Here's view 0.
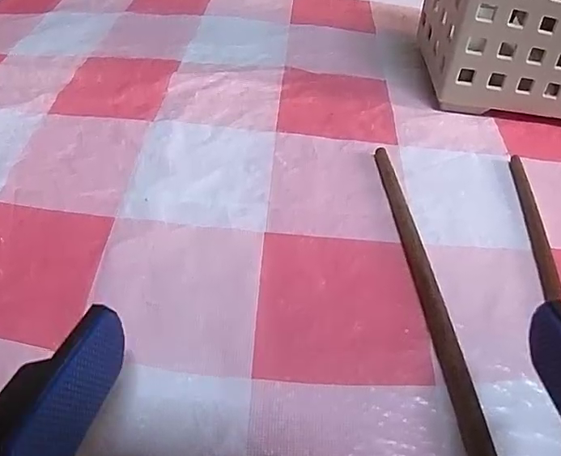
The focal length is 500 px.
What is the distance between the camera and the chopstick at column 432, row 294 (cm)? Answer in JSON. {"estimate_cm": 16.4}
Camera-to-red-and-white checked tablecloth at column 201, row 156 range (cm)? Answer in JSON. {"estimate_cm": 20.7}
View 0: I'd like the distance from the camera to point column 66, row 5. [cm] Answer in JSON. {"estimate_cm": 30.5}
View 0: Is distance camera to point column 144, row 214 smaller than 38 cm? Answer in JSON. {"estimate": true}
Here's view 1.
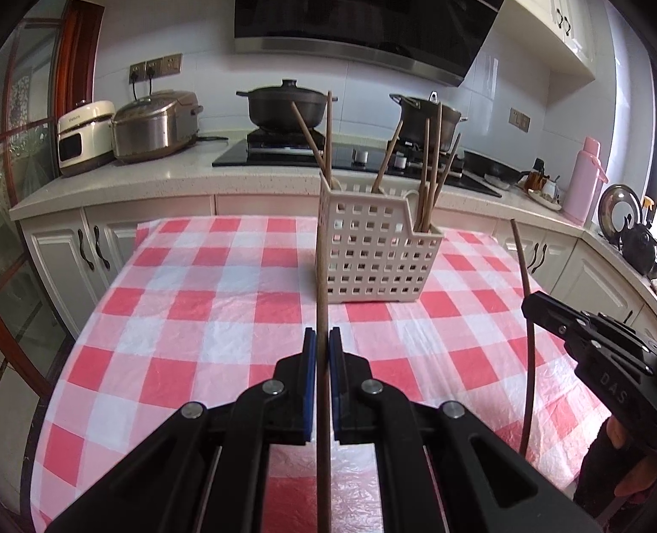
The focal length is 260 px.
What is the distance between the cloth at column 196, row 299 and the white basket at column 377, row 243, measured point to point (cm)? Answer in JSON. {"estimate_cm": 23.6}
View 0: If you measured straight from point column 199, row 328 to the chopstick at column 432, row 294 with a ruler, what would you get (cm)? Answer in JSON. {"estimate_cm": 7.8}
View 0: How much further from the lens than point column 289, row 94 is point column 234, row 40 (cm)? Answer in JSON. {"estimate_cm": 3.7}
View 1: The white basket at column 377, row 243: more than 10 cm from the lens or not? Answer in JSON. {"estimate": true}
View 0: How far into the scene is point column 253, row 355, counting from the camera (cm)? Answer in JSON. {"estimate_cm": 14.9}
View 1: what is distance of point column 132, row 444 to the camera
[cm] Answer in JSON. {"estimate_cm": 14.0}
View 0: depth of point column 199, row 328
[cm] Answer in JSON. {"estimate_cm": 15.4}
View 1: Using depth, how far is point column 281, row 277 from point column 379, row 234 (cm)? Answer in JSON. {"estimate_cm": 15.9}
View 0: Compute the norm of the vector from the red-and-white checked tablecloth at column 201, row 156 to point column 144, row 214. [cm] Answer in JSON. {"estimate_cm": 3.9}
